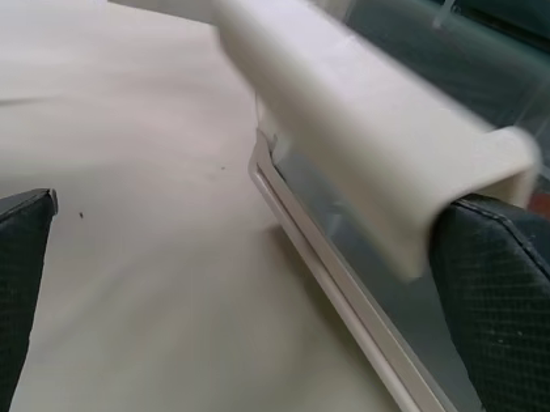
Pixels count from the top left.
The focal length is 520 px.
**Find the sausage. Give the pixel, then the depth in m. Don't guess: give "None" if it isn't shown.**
None

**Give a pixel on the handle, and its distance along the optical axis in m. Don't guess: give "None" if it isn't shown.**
363,141, 0.108 m

